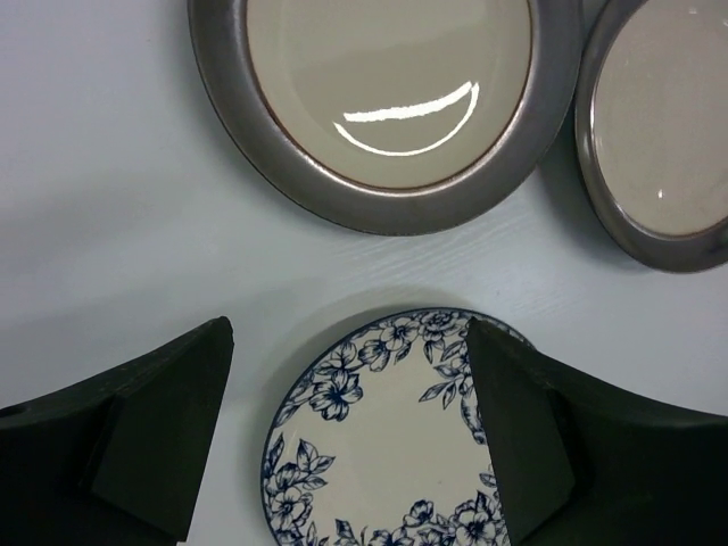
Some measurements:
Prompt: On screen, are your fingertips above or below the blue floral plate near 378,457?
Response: above

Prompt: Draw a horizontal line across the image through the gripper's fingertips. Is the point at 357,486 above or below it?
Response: below

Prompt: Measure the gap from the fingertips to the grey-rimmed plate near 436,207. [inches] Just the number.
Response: 5.5

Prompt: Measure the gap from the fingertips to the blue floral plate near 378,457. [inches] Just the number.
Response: 7.6

